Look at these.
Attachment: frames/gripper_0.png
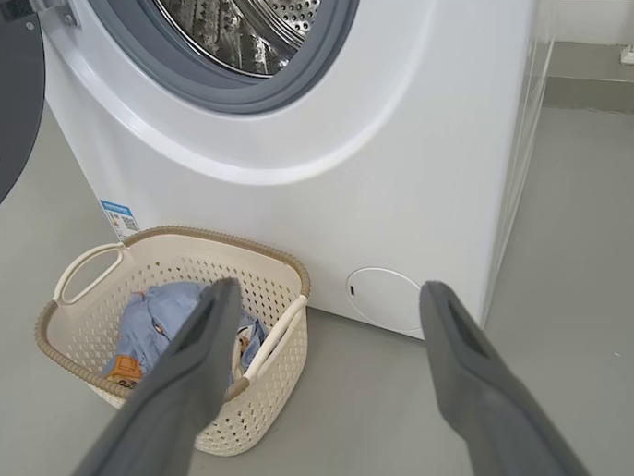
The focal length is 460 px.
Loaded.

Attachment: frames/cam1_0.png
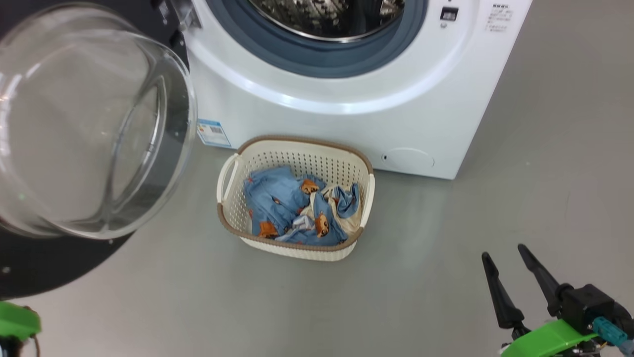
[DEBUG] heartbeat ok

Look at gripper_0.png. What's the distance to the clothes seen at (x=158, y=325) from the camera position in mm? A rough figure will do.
Approx. 560 mm.

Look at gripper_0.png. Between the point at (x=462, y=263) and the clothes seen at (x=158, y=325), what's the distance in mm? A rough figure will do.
Approx. 360 mm.

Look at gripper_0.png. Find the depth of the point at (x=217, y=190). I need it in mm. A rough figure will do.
Approx. 551 mm.

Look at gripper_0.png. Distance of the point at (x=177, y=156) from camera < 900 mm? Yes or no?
Yes.

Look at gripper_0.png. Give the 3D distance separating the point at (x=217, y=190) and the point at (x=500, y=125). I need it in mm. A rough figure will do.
Approx. 334 mm.

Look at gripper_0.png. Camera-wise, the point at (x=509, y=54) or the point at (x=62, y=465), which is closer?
The point at (x=509, y=54).

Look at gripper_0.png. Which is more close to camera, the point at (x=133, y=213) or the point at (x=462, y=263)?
The point at (x=462, y=263).

